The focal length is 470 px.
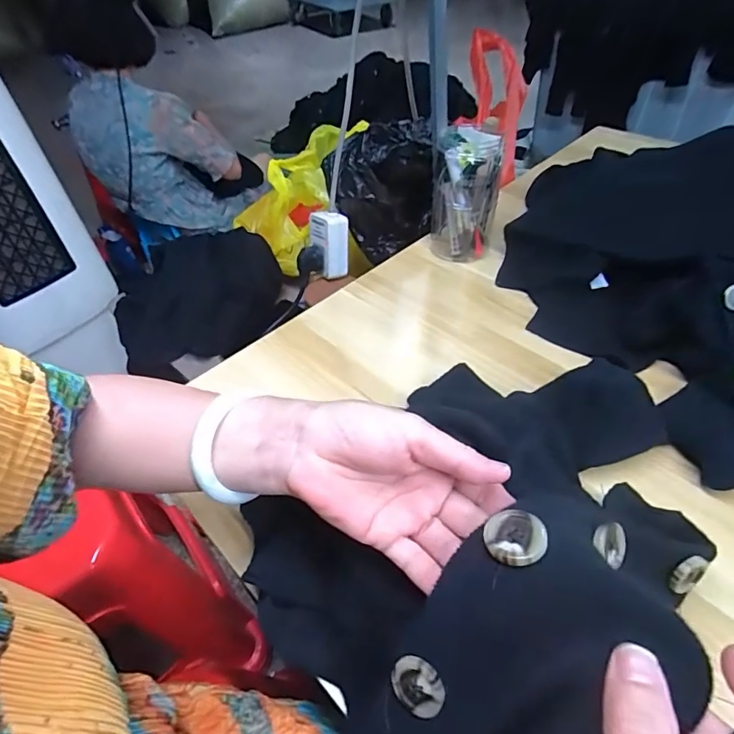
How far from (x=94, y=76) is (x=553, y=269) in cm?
133.2

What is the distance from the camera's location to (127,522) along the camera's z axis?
65.7 cm

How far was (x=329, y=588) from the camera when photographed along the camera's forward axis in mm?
299

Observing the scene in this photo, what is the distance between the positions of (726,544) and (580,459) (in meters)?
0.131

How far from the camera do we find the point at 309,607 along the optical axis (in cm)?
30.6

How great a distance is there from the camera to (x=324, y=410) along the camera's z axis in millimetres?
242

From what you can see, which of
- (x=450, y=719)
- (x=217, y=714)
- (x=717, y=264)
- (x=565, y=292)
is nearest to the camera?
(x=450, y=719)

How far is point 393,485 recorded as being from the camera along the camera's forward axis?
25.2 centimetres

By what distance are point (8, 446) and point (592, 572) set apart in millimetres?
264

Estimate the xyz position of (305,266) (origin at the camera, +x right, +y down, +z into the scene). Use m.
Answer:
(-0.093, -0.150, 0.694)

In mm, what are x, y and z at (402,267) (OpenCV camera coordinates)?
(49, -138, 649)

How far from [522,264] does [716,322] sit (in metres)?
0.220

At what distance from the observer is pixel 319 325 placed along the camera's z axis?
57.7 cm

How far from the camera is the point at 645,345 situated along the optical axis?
49.5 cm

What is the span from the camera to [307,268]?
0.696 metres

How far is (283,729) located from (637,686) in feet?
1.202

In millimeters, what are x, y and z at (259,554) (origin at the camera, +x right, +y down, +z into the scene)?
(-74, 128, 316)

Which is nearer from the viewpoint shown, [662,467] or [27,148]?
[662,467]

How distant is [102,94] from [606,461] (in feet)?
4.881

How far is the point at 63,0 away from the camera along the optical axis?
3.804 feet

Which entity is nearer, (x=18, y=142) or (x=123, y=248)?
(x=18, y=142)

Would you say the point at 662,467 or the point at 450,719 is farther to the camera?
the point at 662,467

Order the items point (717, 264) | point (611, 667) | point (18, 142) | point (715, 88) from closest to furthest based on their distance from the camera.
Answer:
point (611, 667) < point (717, 264) < point (18, 142) < point (715, 88)
